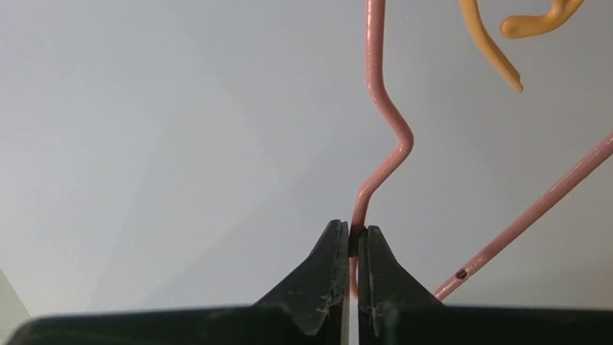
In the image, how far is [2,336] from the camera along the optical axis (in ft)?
3.864

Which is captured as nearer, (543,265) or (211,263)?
(543,265)

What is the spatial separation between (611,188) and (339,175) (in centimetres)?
30.6

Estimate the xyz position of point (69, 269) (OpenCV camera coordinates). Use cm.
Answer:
(-33.7, 14.0, 68.5)

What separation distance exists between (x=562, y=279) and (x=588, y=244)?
80 millimetres

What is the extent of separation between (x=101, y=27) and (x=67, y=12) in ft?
0.092

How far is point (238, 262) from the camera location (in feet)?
2.078

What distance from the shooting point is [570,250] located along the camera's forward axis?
0.545 metres

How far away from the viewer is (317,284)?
0.094m

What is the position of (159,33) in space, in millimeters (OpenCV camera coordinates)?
(-129, -124, 423)

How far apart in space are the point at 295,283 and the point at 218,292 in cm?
62.8

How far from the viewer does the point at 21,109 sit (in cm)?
50.4

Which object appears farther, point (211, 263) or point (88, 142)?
point (211, 263)

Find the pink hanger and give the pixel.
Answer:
(373,29)

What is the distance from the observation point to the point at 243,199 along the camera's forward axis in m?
0.550

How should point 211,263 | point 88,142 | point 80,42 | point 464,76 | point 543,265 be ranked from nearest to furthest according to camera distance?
1. point 464,76
2. point 80,42
3. point 88,142
4. point 543,265
5. point 211,263

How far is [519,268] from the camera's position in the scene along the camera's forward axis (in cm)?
58.1

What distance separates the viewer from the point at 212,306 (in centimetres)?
71.6
